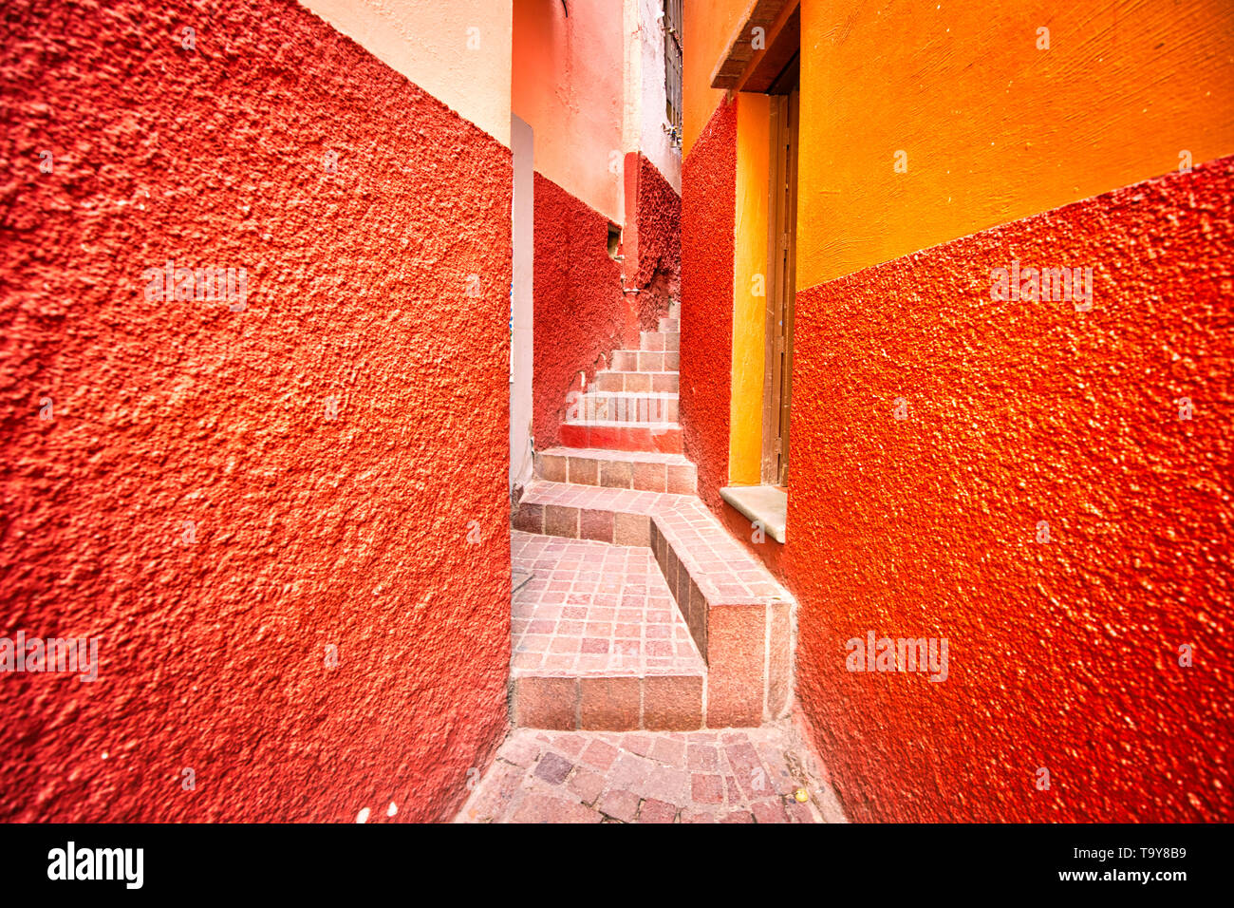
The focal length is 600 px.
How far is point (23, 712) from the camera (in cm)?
105.5
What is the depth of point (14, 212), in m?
1.032
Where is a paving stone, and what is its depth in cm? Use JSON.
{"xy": [553, 810], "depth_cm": 185.3}
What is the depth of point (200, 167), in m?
1.217
